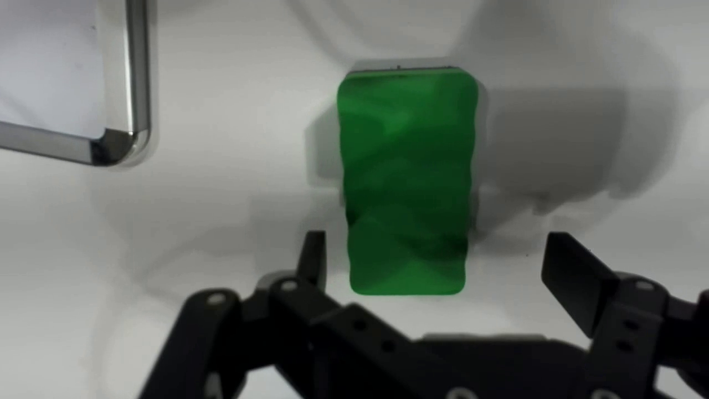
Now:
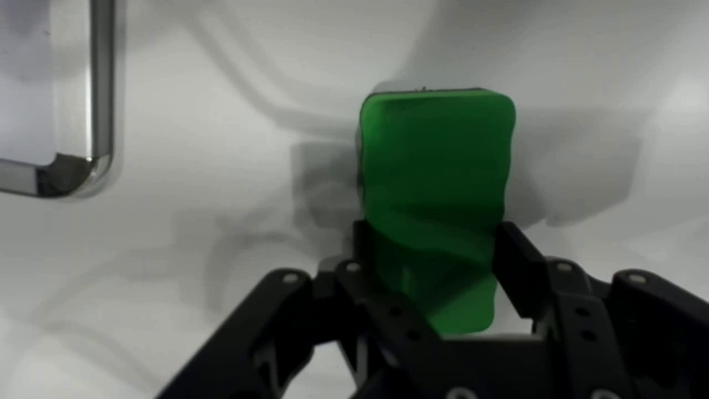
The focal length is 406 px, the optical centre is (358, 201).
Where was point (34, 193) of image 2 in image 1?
[89, 162]
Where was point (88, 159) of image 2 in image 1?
[130, 133]
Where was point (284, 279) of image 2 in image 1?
on the gripper
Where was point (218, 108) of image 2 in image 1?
[235, 88]
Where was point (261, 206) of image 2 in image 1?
[275, 174]
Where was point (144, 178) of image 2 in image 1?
[176, 149]
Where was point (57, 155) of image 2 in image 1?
[106, 130]
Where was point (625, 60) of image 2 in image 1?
[617, 31]
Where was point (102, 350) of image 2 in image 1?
[148, 297]
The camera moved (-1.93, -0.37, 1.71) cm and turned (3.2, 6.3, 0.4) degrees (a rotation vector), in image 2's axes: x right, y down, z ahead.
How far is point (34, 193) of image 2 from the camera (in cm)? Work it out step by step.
Match in image 1: (89, 162)
Lens distortion: small
Corrected for the turn = (89, 162) rotated by (-3.2, -6.3, -0.4) degrees = (20, 185)
Parallax in x = 20 - 34 = -14 px
Pixels from centre = 20 - 358 = -338 px
Depth = (focal length * move right - pixels from centre * move ahead) / parallax = (406 * (-1.93) - (-338) * 1.71) / (-14) = (-783.58 - (-577.98)) / (-14) = -205.6 / (-14) = 14.7 cm
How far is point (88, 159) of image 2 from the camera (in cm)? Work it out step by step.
Match in image 1: (130, 133)
Lens distortion: small
Corrected for the turn = (130, 133) rotated by (-3.2, -6.3, -0.4) degrees = (69, 154)
Parallax in x = 69 - 88 = -19 px
Pixels from centre = 69 - 358 = -289 px
Depth = (focal length * move right - pixels from centre * move ahead) / parallax = (406 * (-1.93) - (-289) * 1.71) / (-19) = (-783.58 - (-494.19)) / (-19) = -289.39 / (-19) = 15.2 cm
